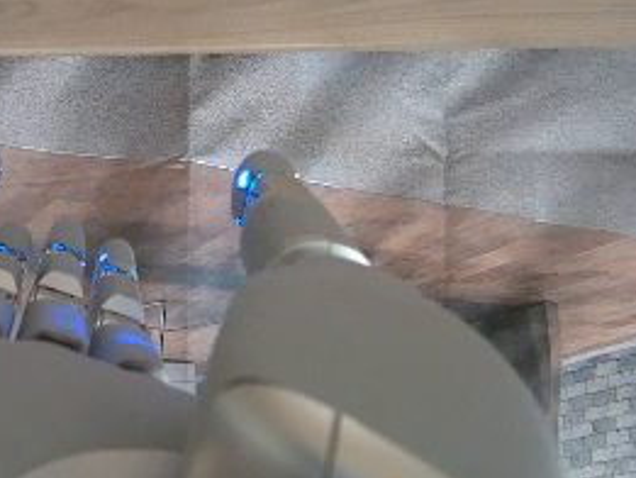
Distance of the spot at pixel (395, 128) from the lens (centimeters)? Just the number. 49.3
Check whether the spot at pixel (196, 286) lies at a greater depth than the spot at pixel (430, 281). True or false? false
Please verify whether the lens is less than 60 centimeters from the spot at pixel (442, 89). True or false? true
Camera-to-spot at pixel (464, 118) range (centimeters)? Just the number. 51.0
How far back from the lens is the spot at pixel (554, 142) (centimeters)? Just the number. 52.5
